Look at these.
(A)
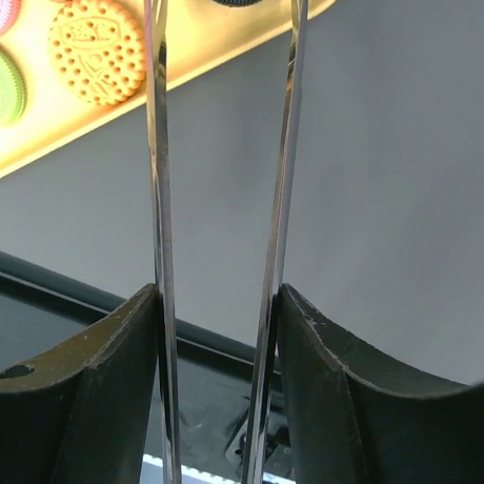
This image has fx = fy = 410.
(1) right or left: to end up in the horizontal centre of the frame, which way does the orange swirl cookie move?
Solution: right
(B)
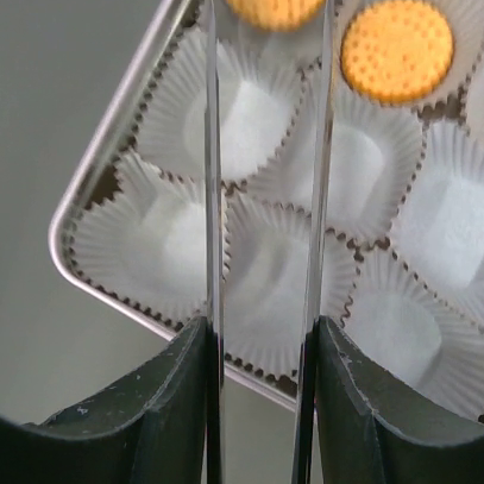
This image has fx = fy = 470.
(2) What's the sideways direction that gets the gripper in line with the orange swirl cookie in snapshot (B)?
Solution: right
